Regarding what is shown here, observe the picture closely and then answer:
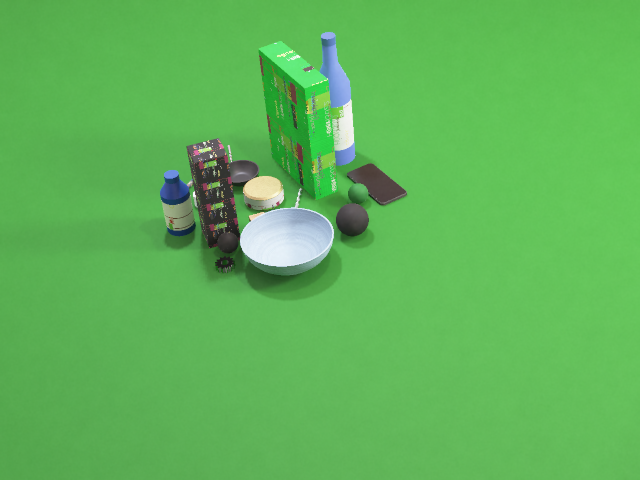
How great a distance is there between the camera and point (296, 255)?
7.505 ft

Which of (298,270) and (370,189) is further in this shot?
(370,189)

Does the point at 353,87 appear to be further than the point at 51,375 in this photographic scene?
Yes

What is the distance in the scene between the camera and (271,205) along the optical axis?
2.41 m

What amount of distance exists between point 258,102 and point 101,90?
1.357ft

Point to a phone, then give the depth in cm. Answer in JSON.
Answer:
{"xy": [377, 184], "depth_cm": 244.6}

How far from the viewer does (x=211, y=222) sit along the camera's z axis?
2.30 m

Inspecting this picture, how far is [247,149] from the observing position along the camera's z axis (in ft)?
8.55

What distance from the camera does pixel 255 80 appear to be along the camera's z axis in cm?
284.4

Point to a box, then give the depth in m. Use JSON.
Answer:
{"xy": [213, 190], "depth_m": 2.253}

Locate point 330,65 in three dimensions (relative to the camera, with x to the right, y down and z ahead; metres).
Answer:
(0.022, -0.364, 2.396)

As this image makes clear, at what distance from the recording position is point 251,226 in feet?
7.54

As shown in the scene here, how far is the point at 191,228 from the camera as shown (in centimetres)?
237.6

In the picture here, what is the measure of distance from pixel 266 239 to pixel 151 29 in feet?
3.38

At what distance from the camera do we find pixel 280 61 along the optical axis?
2351 mm

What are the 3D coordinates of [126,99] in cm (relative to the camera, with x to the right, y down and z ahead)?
(-47.6, -34.6, 282.2)

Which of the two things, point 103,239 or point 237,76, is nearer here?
point 103,239

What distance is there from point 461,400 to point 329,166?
658mm

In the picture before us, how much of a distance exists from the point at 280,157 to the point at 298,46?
21.27 inches
